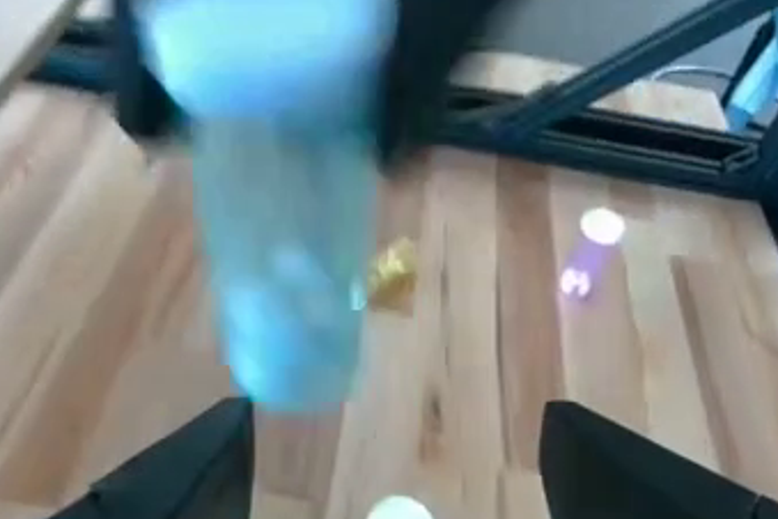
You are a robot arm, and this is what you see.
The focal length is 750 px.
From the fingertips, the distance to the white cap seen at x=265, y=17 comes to 6.1 cm.
